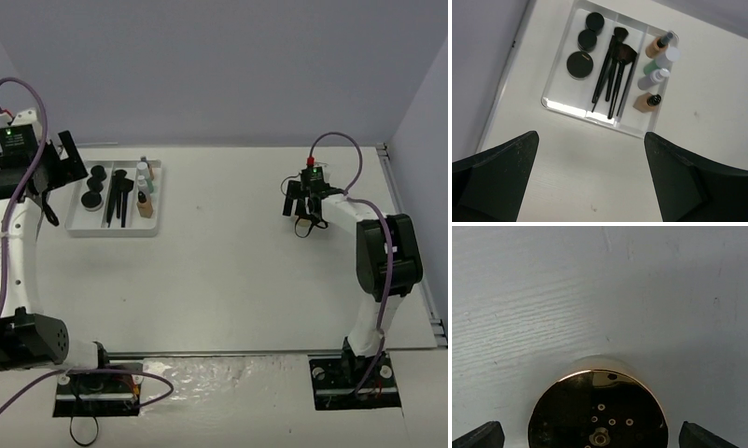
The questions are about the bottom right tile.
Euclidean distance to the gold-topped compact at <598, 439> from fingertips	2.2 centimetres
